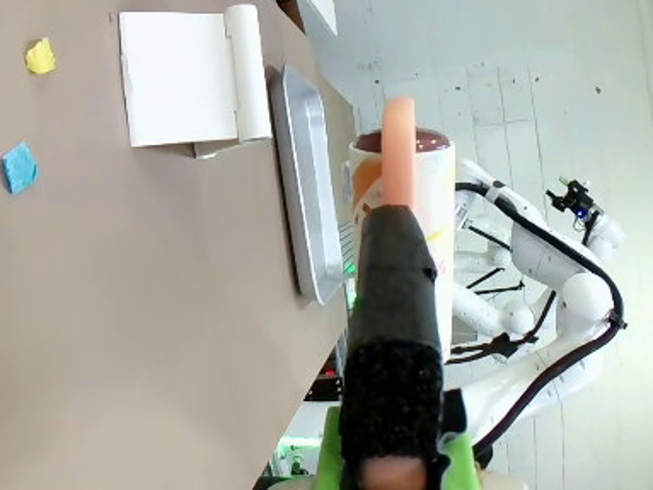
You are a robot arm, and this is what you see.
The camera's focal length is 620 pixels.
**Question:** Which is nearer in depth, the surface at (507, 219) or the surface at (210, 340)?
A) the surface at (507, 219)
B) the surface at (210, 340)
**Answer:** B

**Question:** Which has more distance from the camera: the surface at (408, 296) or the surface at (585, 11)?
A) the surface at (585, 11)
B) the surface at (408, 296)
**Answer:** A

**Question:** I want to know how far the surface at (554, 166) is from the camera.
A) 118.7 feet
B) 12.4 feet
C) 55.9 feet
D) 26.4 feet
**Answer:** B

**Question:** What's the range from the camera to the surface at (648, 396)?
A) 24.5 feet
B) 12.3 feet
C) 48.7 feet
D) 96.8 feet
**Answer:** B

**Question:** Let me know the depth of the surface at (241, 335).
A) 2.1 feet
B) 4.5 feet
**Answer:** A

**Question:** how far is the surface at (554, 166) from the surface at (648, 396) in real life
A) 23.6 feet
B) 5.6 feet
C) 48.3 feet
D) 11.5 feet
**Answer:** B

